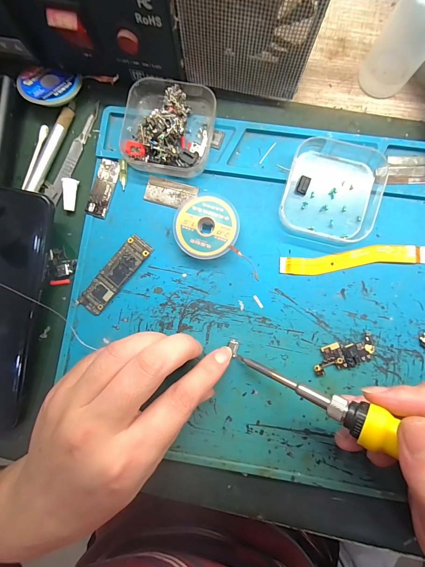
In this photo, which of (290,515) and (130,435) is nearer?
(130,435)

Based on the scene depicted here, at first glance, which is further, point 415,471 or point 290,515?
point 290,515

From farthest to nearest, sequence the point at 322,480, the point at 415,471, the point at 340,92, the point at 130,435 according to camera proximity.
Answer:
the point at 340,92 > the point at 322,480 > the point at 130,435 > the point at 415,471

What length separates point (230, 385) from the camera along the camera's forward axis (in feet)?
0.633

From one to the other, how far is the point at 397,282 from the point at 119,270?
19.9 centimetres

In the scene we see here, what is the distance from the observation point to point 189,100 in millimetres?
199

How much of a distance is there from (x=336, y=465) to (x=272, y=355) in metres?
0.085

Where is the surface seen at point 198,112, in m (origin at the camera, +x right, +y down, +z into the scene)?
(-0.010, -0.127, 0.201)

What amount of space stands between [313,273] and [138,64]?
18.8cm

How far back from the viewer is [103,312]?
0.199m

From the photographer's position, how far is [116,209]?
0.205 metres

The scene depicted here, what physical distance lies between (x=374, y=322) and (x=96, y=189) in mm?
225

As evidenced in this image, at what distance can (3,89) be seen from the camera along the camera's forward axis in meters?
0.194

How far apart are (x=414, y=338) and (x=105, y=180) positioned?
250mm

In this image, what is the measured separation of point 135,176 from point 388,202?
0.187 m

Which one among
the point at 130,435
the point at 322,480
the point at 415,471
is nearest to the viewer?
the point at 415,471

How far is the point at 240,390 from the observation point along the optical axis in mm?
193

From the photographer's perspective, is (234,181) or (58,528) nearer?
(58,528)

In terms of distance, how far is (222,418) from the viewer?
19.1 centimetres

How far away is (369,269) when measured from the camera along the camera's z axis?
7.62 inches

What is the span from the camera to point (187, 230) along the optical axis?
19.0 cm

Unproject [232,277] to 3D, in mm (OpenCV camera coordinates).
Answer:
(15, -4, 198)

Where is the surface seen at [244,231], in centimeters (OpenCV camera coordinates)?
(2.3, -3.8, 20.0)
